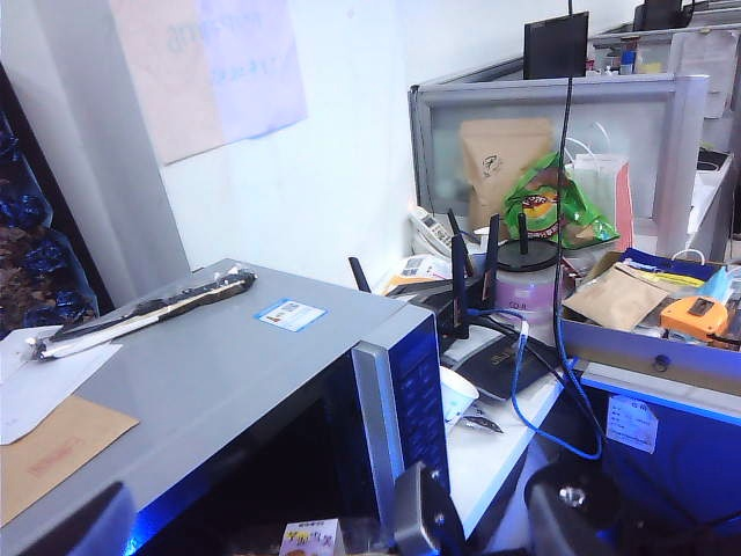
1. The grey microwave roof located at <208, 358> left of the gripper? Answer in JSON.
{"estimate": true}
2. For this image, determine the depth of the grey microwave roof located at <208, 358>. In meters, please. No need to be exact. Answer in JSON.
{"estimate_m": 0.47}
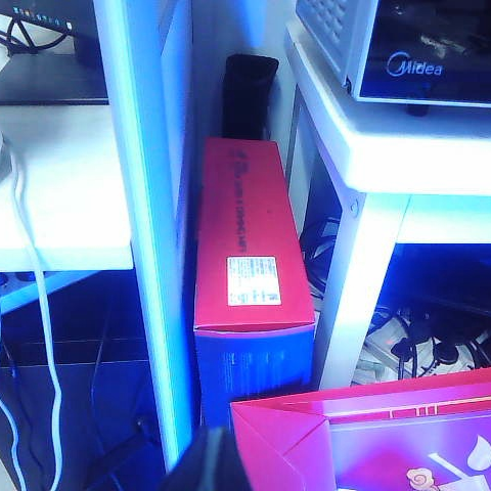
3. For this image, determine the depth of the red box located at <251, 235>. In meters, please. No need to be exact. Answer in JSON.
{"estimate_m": 0.53}
